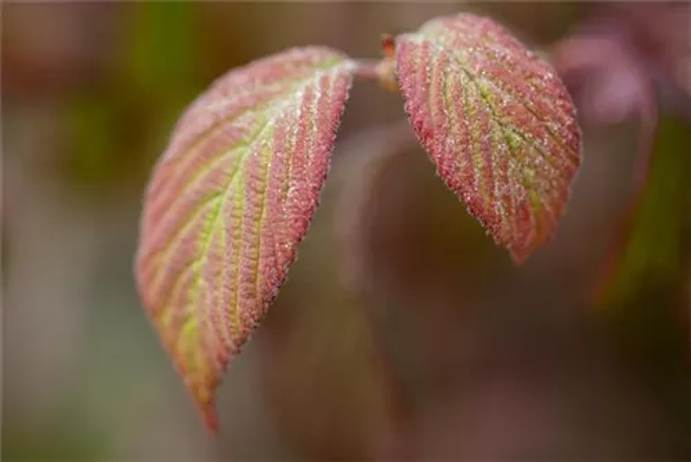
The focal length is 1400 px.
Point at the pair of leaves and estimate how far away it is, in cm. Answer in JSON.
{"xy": [285, 168], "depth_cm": 18.9}
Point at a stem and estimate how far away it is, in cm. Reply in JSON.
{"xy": [379, 72], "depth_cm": 21.2}
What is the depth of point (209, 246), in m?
0.203
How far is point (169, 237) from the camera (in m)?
0.212
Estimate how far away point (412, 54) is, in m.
0.196
